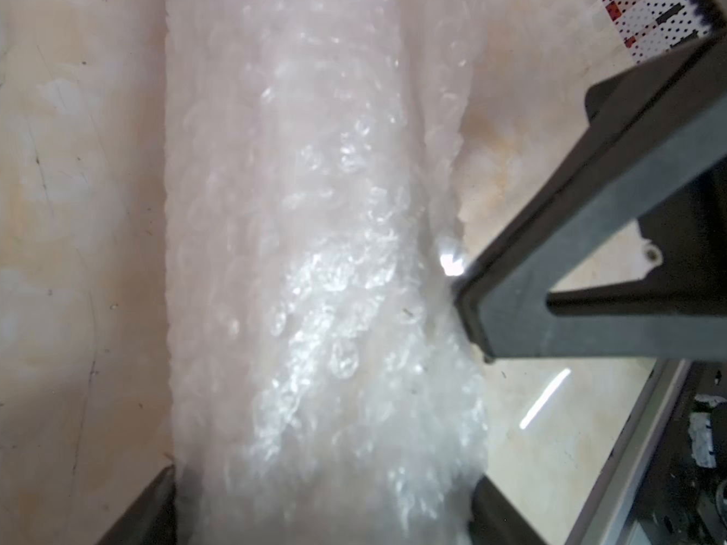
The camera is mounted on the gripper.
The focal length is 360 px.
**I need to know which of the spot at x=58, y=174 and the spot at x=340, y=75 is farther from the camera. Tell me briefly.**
The spot at x=58, y=174 lies farther out.

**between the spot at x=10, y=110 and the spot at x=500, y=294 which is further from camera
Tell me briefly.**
The spot at x=10, y=110 is further.

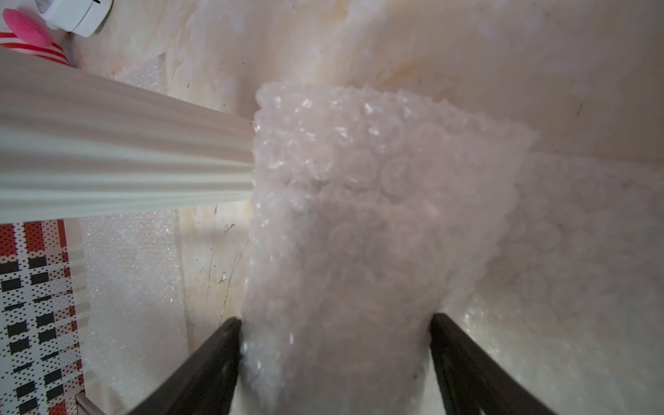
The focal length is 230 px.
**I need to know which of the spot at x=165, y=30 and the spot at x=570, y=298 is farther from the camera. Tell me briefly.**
The spot at x=165, y=30 lies farther out.

